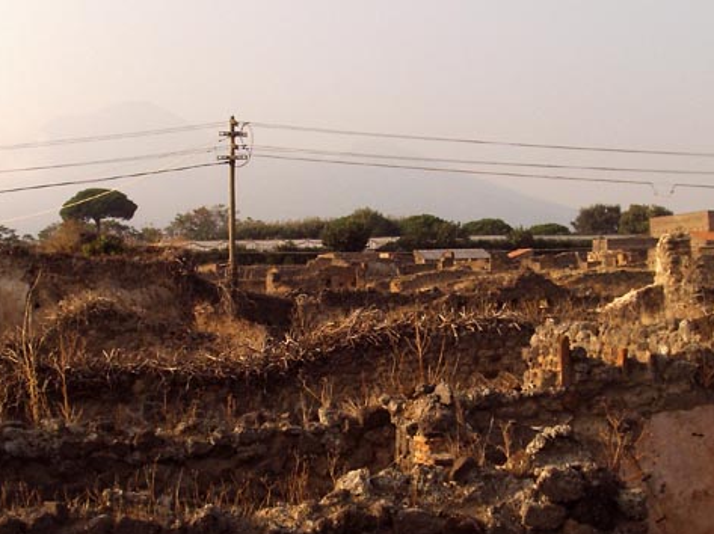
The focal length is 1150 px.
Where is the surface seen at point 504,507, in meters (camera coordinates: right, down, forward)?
(0.61, 0.99, 4.70)

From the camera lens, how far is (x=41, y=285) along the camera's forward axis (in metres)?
21.9

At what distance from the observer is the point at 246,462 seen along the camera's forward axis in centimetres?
622

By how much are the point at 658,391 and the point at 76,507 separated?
3.74m

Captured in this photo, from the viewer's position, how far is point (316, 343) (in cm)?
1020

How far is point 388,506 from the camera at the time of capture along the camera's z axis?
460 cm

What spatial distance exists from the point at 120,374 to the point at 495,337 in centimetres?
376

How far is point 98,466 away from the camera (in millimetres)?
5942

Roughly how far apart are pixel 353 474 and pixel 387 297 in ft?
44.2

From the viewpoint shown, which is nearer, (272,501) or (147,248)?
(272,501)

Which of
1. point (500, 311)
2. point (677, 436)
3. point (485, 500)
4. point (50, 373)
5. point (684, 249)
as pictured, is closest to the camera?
point (485, 500)

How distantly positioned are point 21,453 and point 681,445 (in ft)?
12.4

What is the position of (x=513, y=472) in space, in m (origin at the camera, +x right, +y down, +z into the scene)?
(0.69, 0.90, 4.98)

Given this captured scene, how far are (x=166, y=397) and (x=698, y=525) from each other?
4.41 metres

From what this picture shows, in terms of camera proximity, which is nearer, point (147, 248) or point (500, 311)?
point (500, 311)

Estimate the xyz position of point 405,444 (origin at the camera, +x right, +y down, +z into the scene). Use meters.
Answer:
(0.26, 0.95, 6.09)

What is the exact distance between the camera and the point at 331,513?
460 centimetres

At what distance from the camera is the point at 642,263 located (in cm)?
3166

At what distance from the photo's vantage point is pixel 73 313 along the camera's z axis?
1432cm

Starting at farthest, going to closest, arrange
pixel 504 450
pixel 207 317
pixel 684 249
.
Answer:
pixel 684 249, pixel 207 317, pixel 504 450

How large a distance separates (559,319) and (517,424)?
7151 mm

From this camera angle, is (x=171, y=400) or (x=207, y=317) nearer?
(x=171, y=400)

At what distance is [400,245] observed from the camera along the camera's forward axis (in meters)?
64.6
